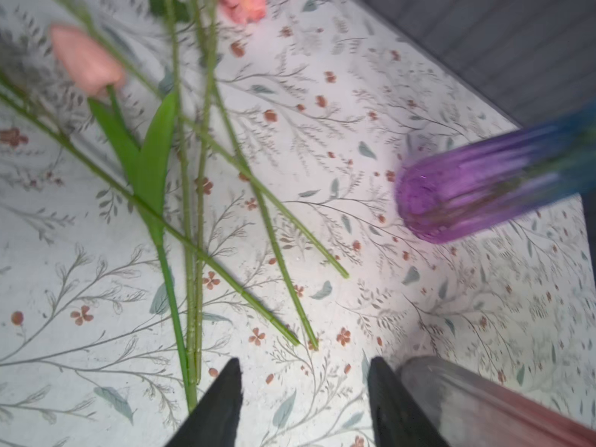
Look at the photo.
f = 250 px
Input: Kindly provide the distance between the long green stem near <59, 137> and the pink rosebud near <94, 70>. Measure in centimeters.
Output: 5.3
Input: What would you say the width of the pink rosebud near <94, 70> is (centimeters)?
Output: 3.0
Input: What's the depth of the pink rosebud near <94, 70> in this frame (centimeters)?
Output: 18.6
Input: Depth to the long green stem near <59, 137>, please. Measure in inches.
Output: 6.9
